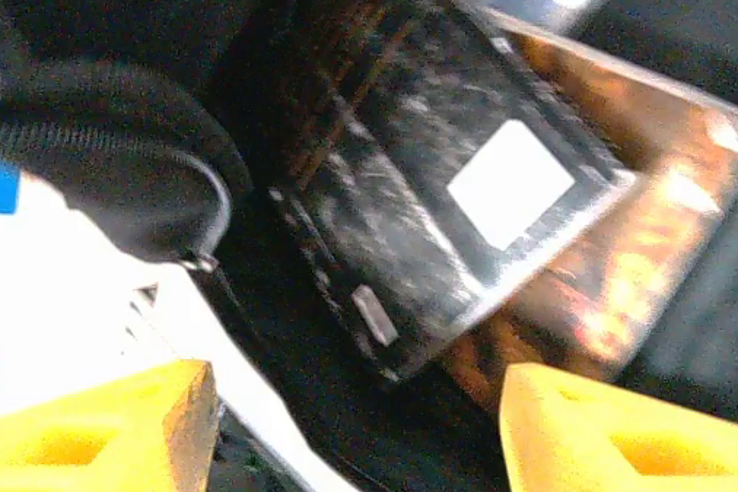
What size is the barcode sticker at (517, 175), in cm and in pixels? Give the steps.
Physical span ≈ 4.0 cm
Endpoints: (472, 221), (545, 147)
Span in the image = √((545 - 472)² + (221 - 147)²) = 104 px
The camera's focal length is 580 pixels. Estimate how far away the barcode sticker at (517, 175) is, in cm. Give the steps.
Depth = focal length × physical span / span in the image = 580 × 4.0 / 104 = 22.3 cm
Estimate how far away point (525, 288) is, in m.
0.233
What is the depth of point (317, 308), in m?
0.277
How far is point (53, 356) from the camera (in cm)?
60.9
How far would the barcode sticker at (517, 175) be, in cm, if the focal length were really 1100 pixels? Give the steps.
Depth = focal length × physical span / span in the image = 1100 × 4.0 / 104 = 42.3 cm
